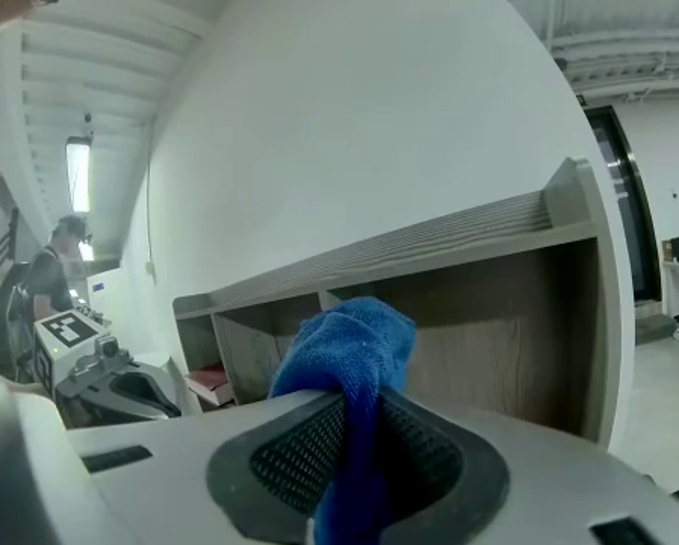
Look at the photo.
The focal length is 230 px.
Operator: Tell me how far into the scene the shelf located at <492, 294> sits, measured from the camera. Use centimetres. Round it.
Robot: approximately 26 centimetres
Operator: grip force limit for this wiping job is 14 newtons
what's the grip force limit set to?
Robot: it's set to 14 newtons.
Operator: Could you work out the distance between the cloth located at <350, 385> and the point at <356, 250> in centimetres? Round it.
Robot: approximately 29 centimetres
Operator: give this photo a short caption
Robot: a gripper holds a blue cloth up to a wooden shelf unit.
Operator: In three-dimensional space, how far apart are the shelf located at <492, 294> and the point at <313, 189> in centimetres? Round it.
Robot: approximately 36 centimetres
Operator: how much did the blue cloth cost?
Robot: i can't tell what it cost from a photo.
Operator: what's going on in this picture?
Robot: a gripper is holding a blue cloth in front of a wooden shelf unit against a white wall, with a person in a cap and another device with black and white markers off to the left.
